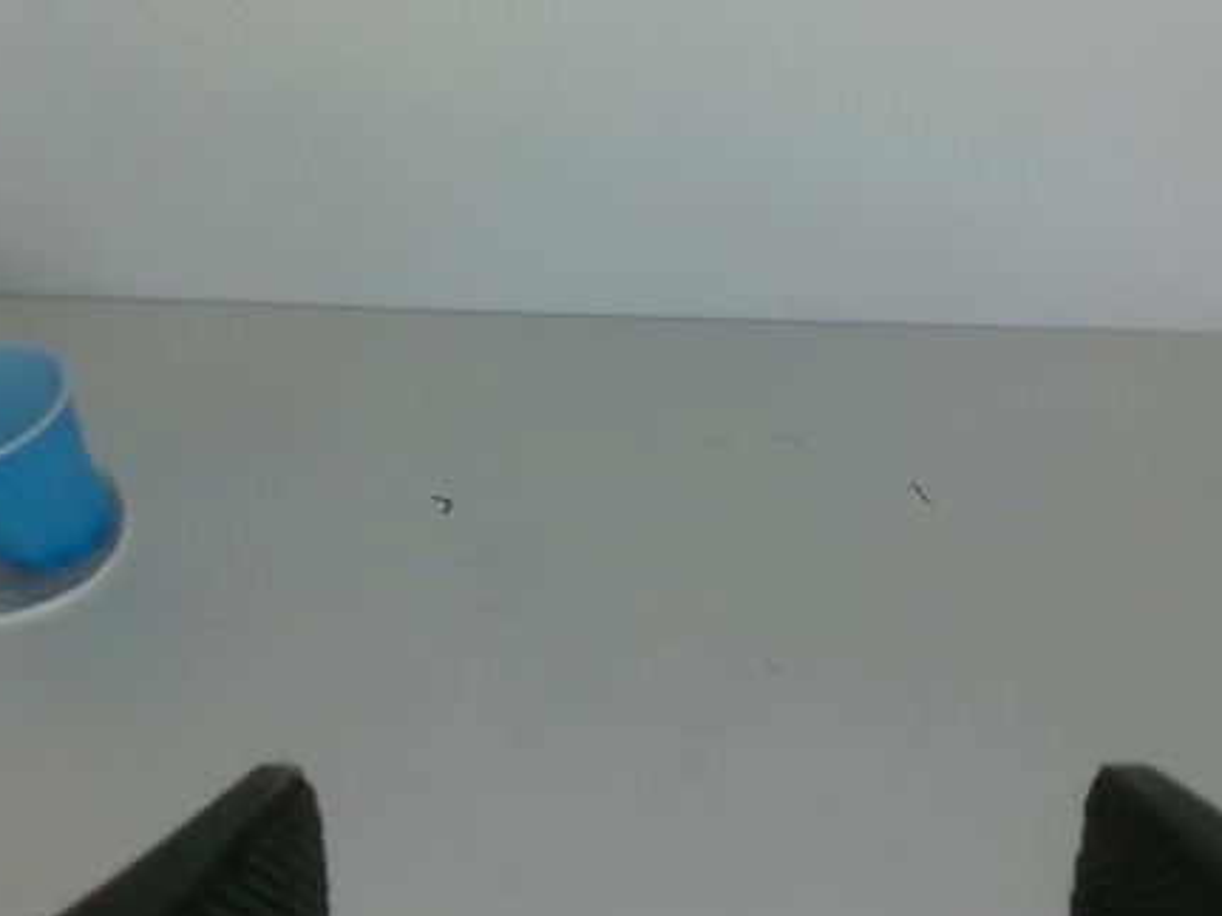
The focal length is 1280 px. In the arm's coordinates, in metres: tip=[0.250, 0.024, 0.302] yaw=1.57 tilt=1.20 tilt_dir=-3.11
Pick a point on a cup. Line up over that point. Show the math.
Cup: at (7, 458)
Going straight down, the gripper lands: below the image
Gap right in the image: about -0.259 m
Gap up in the image: about 0.310 m
Image right, in the arm's axes = (cos(yaw), sin(yaw)) = (cos(1.57), sin(1.57)) = (0.001, 1.000)
Image up, in the arm's axes = (-sin(yaw), cos(yaw)) = (-1.000, 0.001)
Move = gap right * image right + gap up * image up = -0.259 * (0.001, 1.000) + 0.310 * (-1.000, 0.001) = (-0.310, -0.259) m
Goal = tip + move = (0.250, 0.024) + (-0.310, -0.259) = (-0.060, -0.235) m
Length of the move = sqrt((-0.310)^2 + (-0.259)^2) = 0.404 m
Lined up before moving (within 0.02 m)? 0.404 >= 0.02, so no
